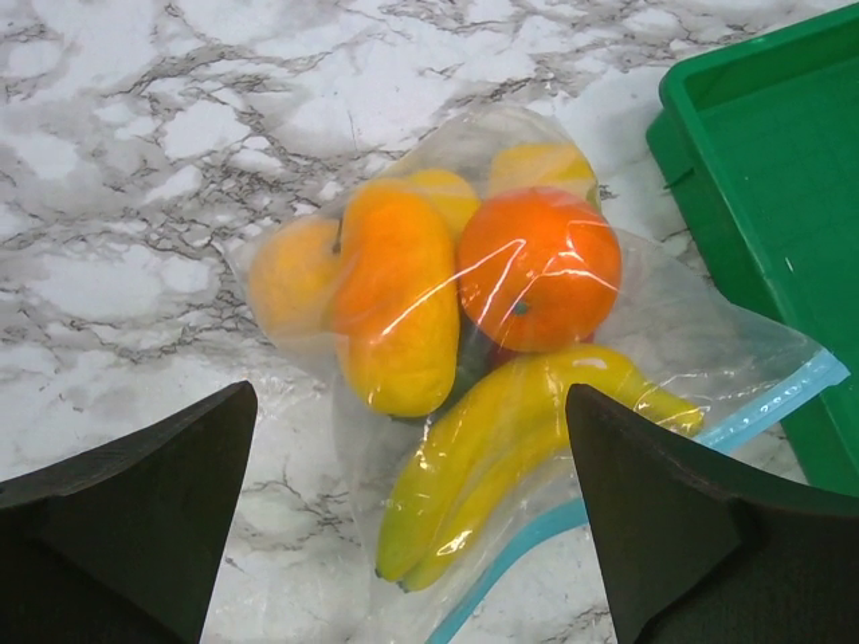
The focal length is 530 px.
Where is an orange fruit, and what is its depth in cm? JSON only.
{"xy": [538, 254], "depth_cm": 21.1}
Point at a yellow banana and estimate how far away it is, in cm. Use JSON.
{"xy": [458, 535], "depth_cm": 24.0}
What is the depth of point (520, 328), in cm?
22.6
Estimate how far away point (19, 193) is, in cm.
34.4
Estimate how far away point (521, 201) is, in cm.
22.1
